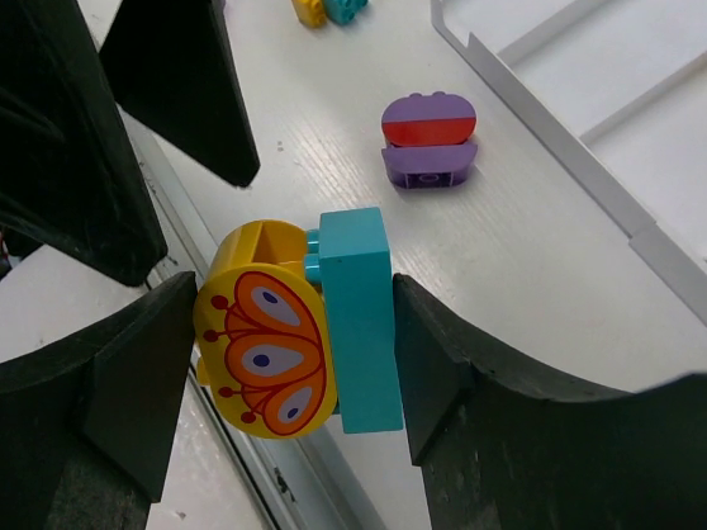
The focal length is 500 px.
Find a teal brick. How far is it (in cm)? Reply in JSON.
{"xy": [356, 313], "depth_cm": 13.5}
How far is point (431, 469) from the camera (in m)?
0.100
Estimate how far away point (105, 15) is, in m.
0.476
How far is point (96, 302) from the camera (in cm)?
38.7
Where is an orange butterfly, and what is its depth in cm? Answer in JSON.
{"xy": [265, 354], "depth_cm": 13.9}
